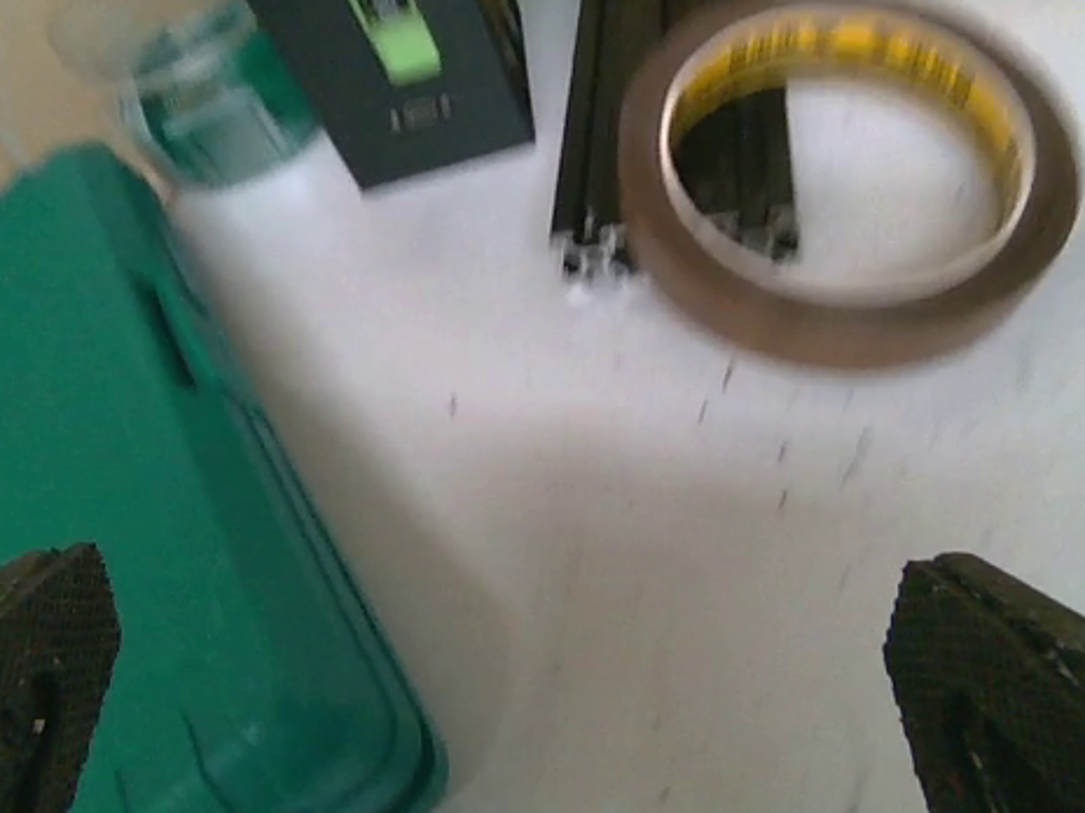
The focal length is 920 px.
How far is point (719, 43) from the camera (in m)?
0.223
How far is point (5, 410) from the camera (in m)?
0.214
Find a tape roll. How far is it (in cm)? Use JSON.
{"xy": [747, 43], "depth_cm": 22.6}
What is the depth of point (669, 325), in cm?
22.5
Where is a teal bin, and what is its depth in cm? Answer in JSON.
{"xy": [29, 386], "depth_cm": 21.6}
